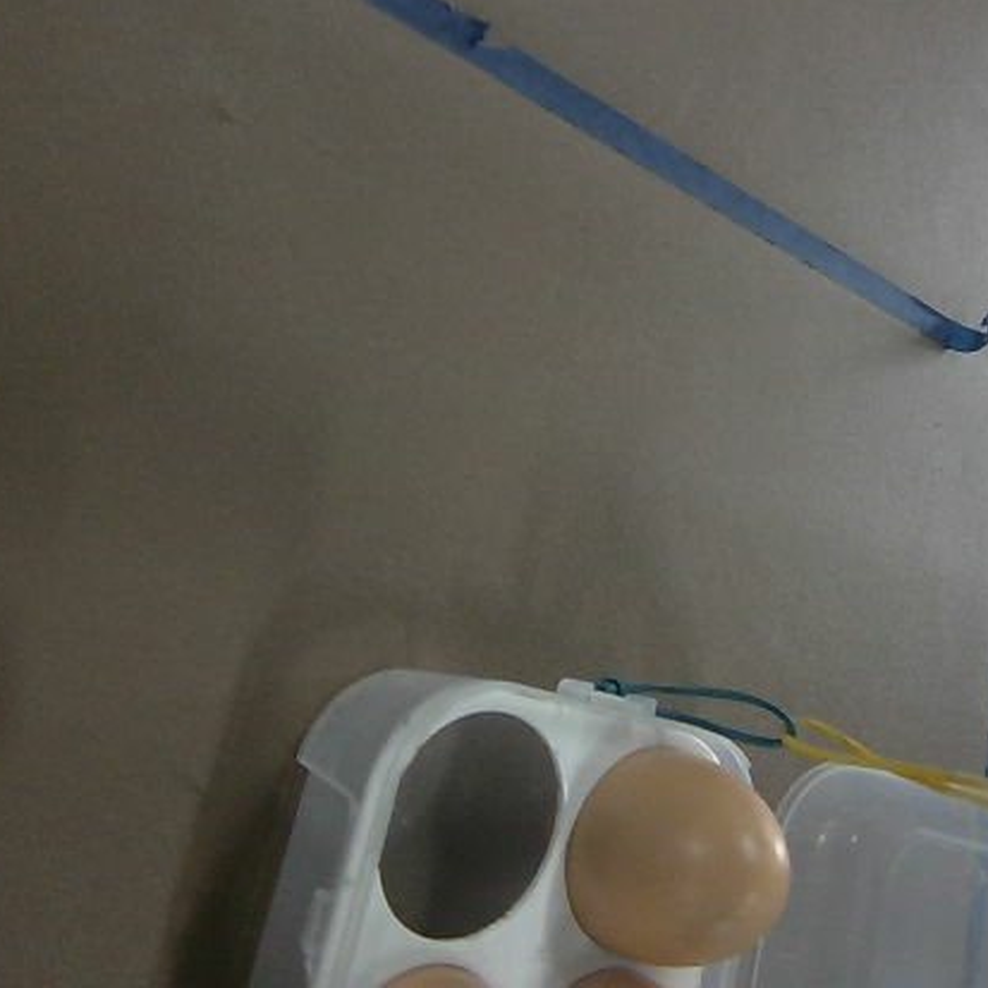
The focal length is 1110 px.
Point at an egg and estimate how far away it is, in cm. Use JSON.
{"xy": [680, 855], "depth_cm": 22.4}
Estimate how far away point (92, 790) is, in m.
0.195
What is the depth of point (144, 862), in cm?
20.1
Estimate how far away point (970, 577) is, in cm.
39.8
